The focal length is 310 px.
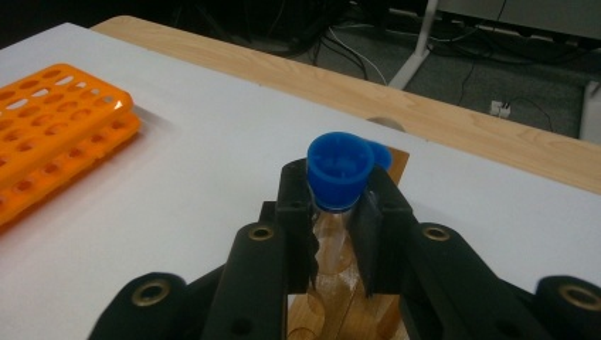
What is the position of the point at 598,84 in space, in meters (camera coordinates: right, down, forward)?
(1.268, -0.361, 1.301)

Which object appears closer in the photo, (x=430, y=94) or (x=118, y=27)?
(x=118, y=27)

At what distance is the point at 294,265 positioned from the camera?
77 millimetres

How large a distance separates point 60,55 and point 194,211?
1.231 feet

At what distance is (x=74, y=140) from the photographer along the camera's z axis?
0.256 m

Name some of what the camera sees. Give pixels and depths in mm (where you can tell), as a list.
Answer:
- blue cap (340, 166): 85 mm
- wooden rack (333, 312)

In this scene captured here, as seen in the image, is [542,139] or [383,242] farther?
[542,139]

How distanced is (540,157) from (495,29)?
178.8 centimetres

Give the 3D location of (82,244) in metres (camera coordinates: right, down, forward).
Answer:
(-0.168, 0.058, 0.237)

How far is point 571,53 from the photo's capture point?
1557mm

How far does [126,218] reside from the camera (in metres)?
0.252

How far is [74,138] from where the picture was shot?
25.6 centimetres

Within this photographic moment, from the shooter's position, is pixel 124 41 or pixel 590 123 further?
pixel 590 123

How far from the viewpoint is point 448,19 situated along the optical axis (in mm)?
1782

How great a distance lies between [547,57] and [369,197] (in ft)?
6.533

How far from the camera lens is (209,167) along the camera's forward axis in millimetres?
286

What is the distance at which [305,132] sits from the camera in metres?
0.314
